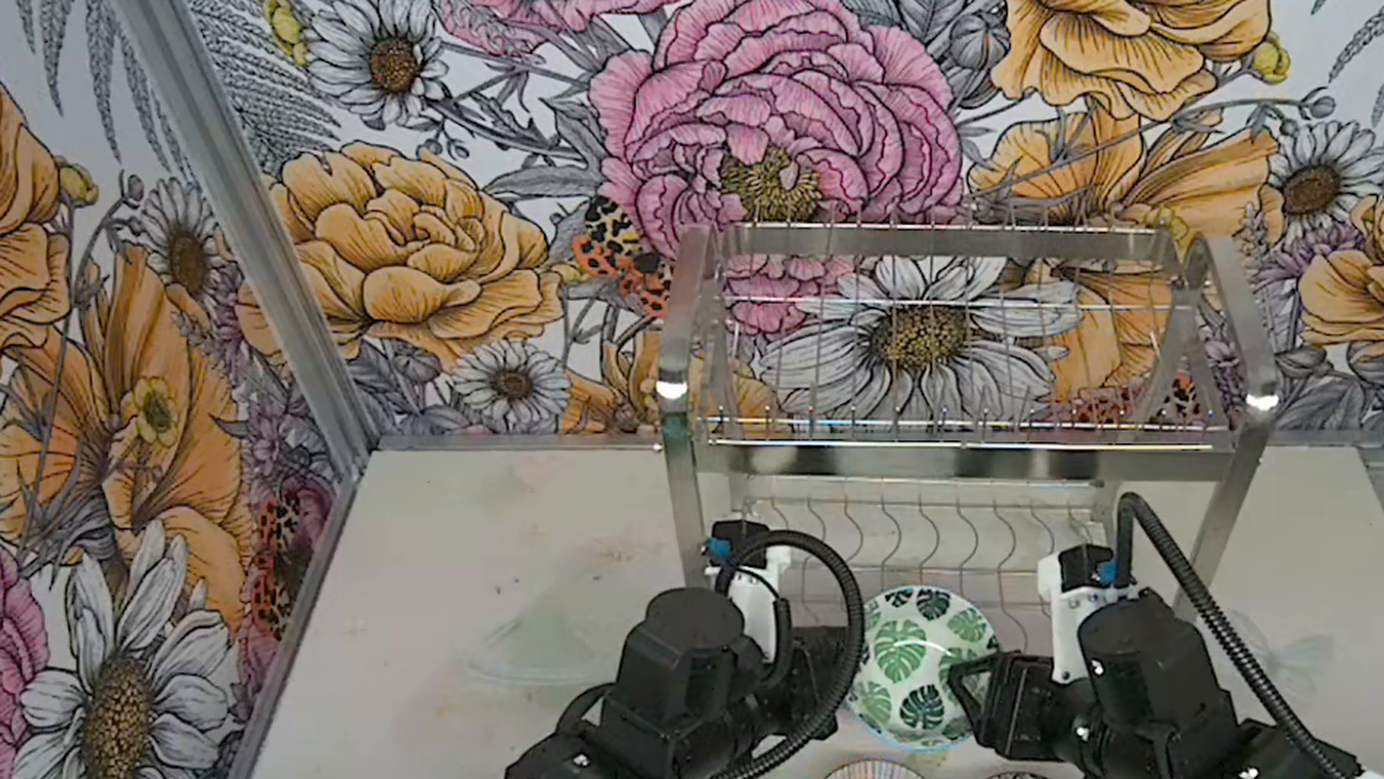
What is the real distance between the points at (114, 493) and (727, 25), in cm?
60.9
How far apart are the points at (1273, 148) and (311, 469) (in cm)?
100.9
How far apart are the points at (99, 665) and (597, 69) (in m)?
0.617
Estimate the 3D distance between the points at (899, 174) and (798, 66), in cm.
13.5
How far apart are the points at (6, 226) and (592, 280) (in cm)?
47.8
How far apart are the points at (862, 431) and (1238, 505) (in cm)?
56.3
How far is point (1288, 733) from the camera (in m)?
0.547
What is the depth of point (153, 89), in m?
0.899
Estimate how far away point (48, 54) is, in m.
0.781
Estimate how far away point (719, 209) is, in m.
1.045
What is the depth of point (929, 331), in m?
1.157
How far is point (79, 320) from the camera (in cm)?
81.0
